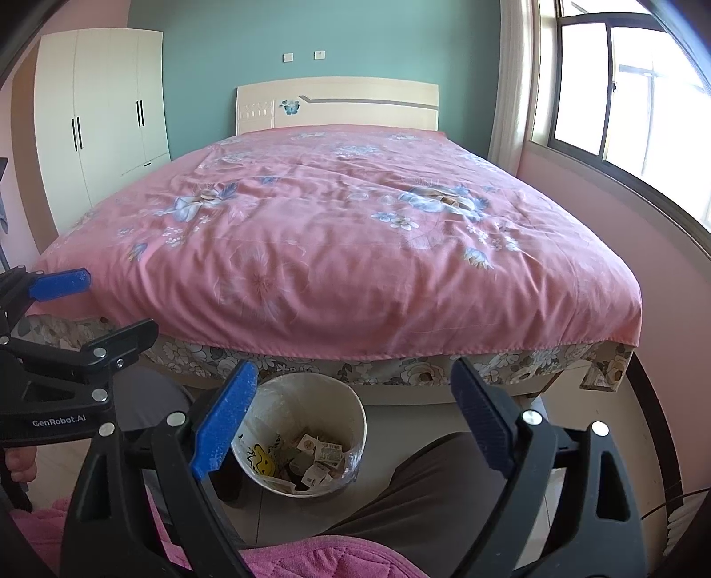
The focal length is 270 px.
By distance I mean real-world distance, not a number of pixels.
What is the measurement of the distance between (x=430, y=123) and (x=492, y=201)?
188.3 cm

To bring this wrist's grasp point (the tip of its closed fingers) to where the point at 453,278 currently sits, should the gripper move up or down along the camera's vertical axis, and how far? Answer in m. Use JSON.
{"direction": "up", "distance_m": 0.055}

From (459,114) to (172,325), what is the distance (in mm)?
2623

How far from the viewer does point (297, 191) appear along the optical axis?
0.62 meters

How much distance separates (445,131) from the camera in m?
2.08

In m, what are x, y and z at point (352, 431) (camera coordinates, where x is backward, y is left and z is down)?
(-0.543, 0.000, 0.306)

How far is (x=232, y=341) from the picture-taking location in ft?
1.37

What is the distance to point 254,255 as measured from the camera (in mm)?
398

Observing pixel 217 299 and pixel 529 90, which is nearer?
pixel 217 299

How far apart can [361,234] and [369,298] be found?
0.11 meters

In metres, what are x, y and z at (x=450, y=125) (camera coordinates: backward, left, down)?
(-2.037, -0.891, -1.508)

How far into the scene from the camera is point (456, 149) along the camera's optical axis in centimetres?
134.4

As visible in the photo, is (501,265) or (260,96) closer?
(501,265)

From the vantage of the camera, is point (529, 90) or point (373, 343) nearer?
point (373, 343)

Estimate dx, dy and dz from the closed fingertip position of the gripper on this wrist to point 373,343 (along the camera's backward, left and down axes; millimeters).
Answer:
(-281, -31, 43)

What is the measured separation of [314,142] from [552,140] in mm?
1801

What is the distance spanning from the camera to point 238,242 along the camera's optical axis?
1.346ft

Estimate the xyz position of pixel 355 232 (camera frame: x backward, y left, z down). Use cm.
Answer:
(-43.0, -0.5, -9.4)

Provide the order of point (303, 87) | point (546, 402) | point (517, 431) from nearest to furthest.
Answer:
point (517, 431) → point (546, 402) → point (303, 87)

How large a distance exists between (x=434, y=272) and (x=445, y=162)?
822 mm

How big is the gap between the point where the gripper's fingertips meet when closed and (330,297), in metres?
0.26

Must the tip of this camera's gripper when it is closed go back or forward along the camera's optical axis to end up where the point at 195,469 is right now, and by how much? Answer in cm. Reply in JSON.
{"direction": "back", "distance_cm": 7.4}

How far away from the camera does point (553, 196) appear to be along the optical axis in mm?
1373

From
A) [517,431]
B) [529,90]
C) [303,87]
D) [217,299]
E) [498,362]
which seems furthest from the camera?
[303,87]

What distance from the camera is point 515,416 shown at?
0.07 m

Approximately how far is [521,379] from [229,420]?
0.60 meters

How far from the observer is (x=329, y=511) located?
1.688 ft
